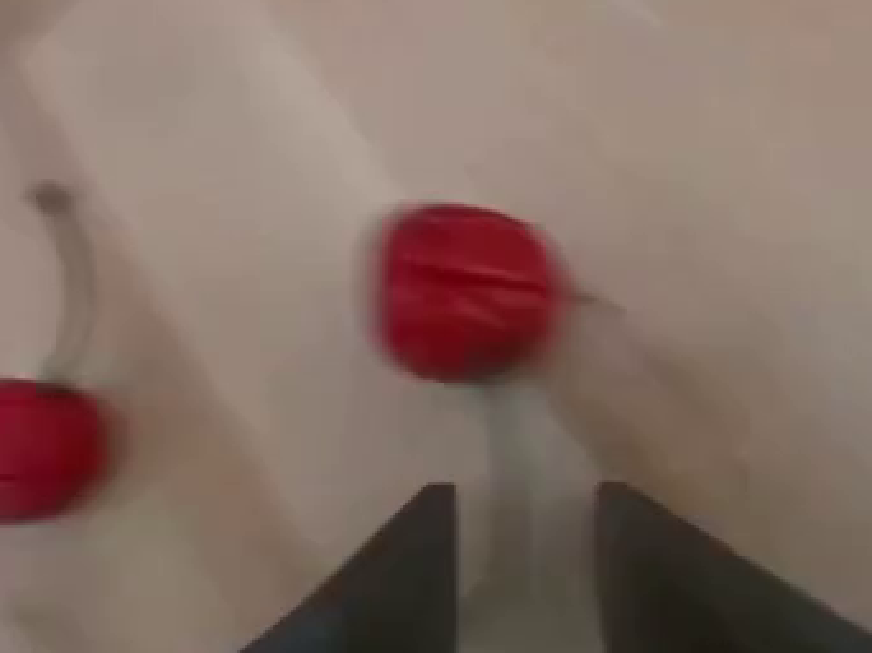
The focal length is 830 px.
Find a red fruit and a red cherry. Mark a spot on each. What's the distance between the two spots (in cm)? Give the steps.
Red fruit: at (467, 264), depth ≈ 10.1 cm
Red cherry: at (24, 455), depth ≈ 11.8 cm
Gap across the image ≈ 6.8 cm
Depth gap = 11.8 − 10.1 = 1.7 cm
Distance = √(gap across the image² + depth gap²) = √(6.8² + 1.7²) = 7.0 cm
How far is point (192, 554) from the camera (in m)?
0.13
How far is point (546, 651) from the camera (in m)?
0.11
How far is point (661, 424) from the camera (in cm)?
11.2
